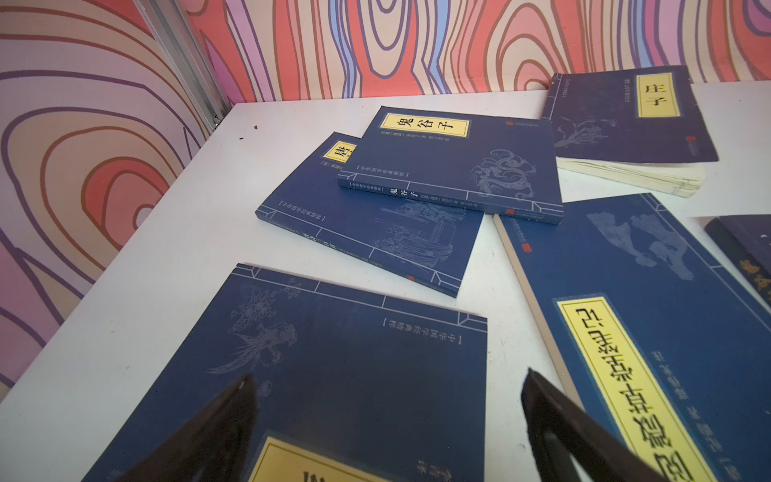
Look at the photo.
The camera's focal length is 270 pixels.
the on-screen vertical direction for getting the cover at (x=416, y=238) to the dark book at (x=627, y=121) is up
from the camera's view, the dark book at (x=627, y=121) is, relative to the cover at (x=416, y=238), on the right.
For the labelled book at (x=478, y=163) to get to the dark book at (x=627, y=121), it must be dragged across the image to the right.
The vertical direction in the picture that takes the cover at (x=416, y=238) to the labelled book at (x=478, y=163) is up.
